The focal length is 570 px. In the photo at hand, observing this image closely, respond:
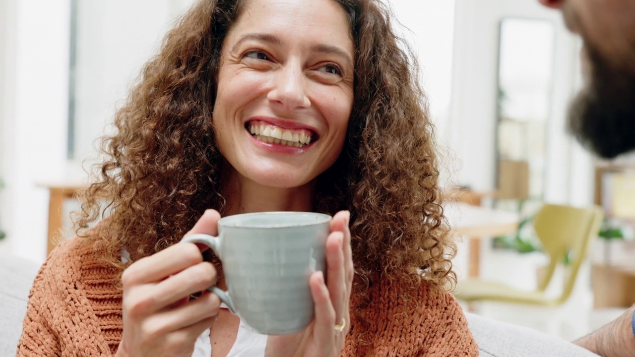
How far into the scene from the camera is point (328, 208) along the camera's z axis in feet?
3.75

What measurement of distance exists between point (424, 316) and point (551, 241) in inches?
81.4

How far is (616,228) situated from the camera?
12.2 ft

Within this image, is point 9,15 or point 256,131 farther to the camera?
point 9,15

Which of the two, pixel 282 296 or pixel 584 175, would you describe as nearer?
pixel 282 296

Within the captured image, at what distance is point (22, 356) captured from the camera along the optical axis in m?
0.97

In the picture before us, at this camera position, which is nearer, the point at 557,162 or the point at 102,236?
the point at 102,236

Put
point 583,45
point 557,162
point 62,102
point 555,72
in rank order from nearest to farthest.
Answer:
point 583,45 < point 555,72 < point 62,102 < point 557,162

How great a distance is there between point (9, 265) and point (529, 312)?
351 centimetres

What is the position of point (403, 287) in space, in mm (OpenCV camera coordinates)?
(156, 199, 1035)

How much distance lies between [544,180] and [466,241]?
5.24 ft

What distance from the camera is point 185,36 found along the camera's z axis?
1112 mm

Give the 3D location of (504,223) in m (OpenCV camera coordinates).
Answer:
(0.86, 0.21, 2.60)

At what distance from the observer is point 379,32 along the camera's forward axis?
3.64ft

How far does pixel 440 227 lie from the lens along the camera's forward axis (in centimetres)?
111

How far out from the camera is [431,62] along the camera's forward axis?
9.75ft

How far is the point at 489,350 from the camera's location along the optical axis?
1071mm

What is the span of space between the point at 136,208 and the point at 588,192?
365 cm

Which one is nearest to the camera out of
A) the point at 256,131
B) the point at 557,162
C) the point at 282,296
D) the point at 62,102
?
the point at 282,296

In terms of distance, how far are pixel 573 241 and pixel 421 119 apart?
1.86m

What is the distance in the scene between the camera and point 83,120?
3.81 m

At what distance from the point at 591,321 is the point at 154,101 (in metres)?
3.38

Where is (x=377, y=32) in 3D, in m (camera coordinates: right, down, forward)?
(0.12, -0.28, 1.11)
